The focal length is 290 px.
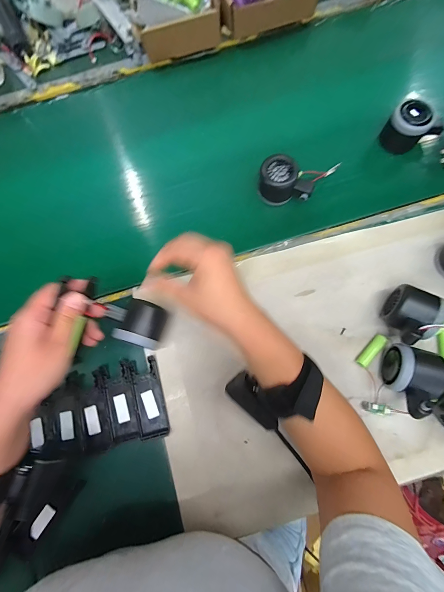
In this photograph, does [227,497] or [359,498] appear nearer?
[359,498]

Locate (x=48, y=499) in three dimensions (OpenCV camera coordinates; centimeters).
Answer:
(-22.1, 25.9, 36.3)

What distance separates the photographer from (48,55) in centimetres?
55.2

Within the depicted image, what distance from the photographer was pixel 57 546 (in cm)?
35.3

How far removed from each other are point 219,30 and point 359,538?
73.9 cm

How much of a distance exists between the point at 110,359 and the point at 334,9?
75.5 cm

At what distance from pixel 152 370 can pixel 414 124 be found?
0.53 metres

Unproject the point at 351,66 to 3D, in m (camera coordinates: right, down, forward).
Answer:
(0.256, -0.452, 0.563)

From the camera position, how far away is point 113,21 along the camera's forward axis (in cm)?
51.6

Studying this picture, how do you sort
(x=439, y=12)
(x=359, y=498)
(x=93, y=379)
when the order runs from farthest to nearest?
1. (x=439, y=12)
2. (x=93, y=379)
3. (x=359, y=498)

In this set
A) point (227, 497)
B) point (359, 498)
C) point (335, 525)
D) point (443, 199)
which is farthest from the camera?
point (443, 199)

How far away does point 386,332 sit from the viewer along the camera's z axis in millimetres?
398

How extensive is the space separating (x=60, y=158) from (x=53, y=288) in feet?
1.41

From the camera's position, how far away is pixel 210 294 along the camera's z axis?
0.27 m

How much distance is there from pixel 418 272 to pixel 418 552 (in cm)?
33.5

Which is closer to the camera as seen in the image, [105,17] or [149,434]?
[149,434]

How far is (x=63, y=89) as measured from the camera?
1.767 ft

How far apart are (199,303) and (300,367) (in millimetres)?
119

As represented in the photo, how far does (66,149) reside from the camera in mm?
574

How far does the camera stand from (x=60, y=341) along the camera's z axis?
0.895ft

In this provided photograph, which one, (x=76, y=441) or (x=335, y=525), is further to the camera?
(x=76, y=441)

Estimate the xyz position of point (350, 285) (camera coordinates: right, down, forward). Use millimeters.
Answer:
(184, -15, 410)

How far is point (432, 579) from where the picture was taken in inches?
7.63
